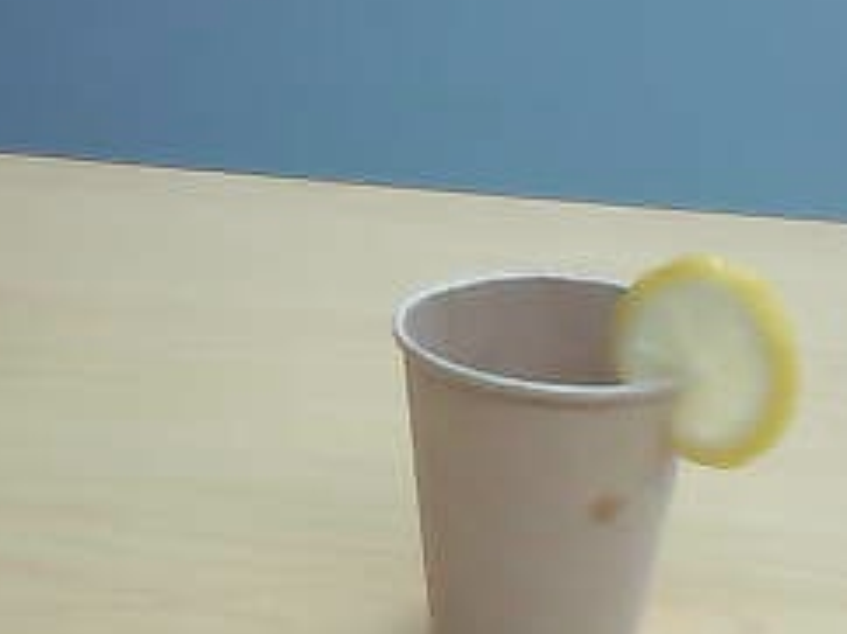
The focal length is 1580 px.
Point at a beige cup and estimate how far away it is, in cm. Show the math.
Pixel: (547, 460)
Opposite edges: (421, 503), (671, 478)
Apparent size = √((671 - 421)² + (503 - 478)²) = 251 px
Physical size ≈ 6.1 cm
Distance from the camera = focal length · physical size / apparent size = 1580 · 6.1 / 251 = 38.4 cm
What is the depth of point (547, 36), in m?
0.73
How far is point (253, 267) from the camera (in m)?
0.67
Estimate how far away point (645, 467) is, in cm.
36.5
